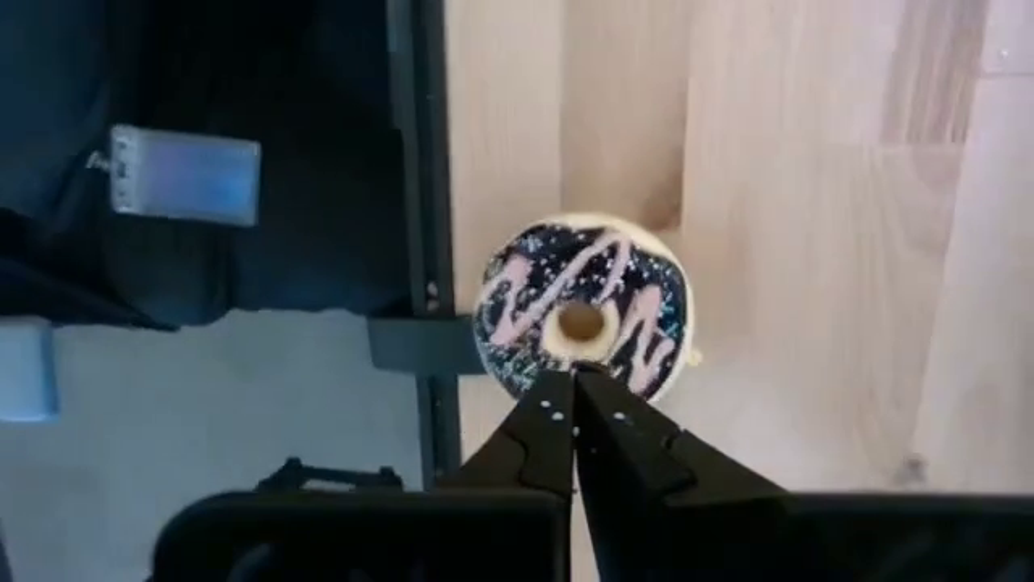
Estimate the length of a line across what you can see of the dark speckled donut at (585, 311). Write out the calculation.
Physical size ≈ 7.7 cm
Opposite edges: (477, 304), (692, 309)
Size in the image = √((692 − 477)² + (309 − 304)²) = 215 px
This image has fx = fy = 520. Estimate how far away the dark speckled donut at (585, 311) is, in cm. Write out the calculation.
Distance = focal length × physical size / size in the image = 520 × 7.7 / 215 = 18.6 cm
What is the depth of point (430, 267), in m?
0.23
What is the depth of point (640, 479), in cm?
6.3
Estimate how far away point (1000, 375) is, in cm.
19.0
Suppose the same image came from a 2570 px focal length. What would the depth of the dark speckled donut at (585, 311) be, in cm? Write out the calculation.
Distance = focal length × physical size / size in the image = 2570 × 7.7 / 215 = 92.0 cm
